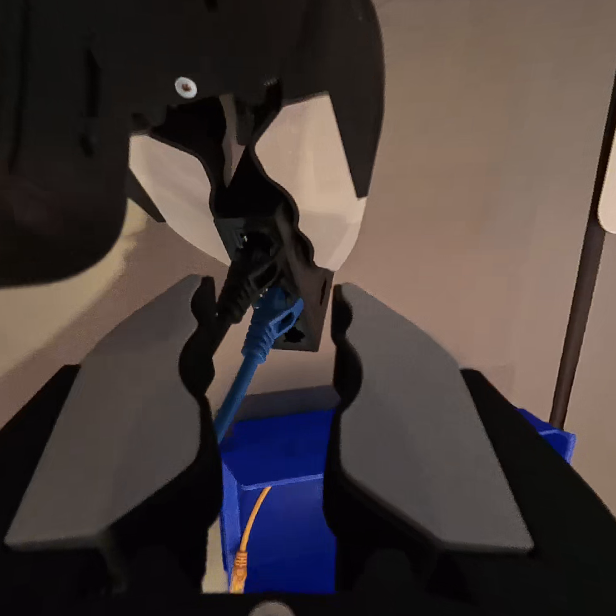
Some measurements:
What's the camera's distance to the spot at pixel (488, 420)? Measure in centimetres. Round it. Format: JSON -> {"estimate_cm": 8}
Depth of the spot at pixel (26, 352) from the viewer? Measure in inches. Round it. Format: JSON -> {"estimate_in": 13}
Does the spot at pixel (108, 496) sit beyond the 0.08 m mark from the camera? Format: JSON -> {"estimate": false}
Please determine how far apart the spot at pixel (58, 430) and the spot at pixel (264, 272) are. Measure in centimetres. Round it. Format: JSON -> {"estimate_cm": 9}
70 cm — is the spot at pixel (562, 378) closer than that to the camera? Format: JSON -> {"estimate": true}
